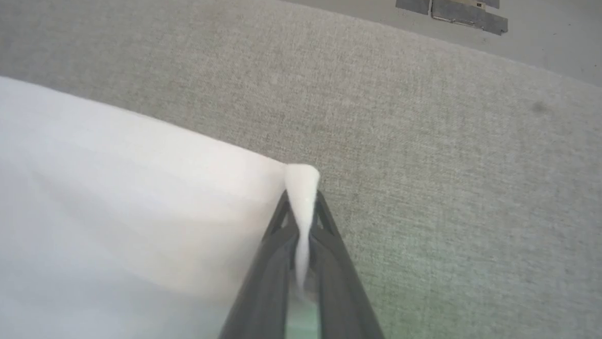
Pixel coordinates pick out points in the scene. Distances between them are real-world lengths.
### Let me check the distance from pixel 516,24 to pixel 438,8.
0.176 m.

### Distance, pixel 551,48 to pixel 553,38?
0.027 m.

### How far back from the lens is pixel 516,24?
0.541 m.

### How far from the camera would you say pixel 551,48 is?
0.534 m.

### How far is pixel 438,8 from me, looking through this camera?
0.535 m.

